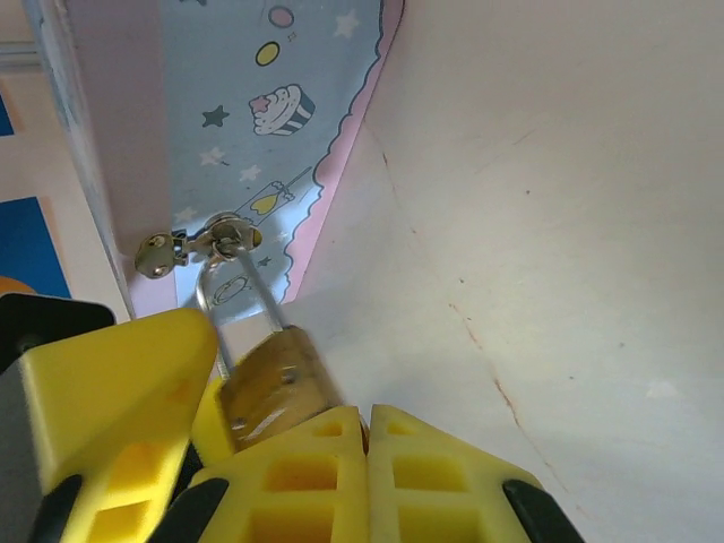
**How far is the point at [404, 32] from where the picture was taken in cm? Return JSON.**
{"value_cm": 11.0}

**How far is the hasp at [221, 242] from where the picture was taken in cm? Return JSON.**
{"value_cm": 14.2}

**How far is the point at [475, 80] from where the picture was taken in cm? Return JSON.**
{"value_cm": 9.7}

**How far is the point at [664, 39] from where the picture was taken in cm? Return JSON.**
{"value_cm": 6.7}

**How far is the point at [59, 146] from where the picture was taken in cm? Return JSON.**
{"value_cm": 74.1}

**How far is the point at [138, 77] from where the picture was taken in cm? Return JSON.**
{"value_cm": 8.3}

**Depth comparison between the point at [198, 385] and the point at [473, 526]: which is farther? Return JSON.**
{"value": "point at [198, 385]"}

**Please determine how far apart the point at [664, 39] and the hasp at [221, 242] are. [cm] Return JSON.**
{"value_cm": 12.0}

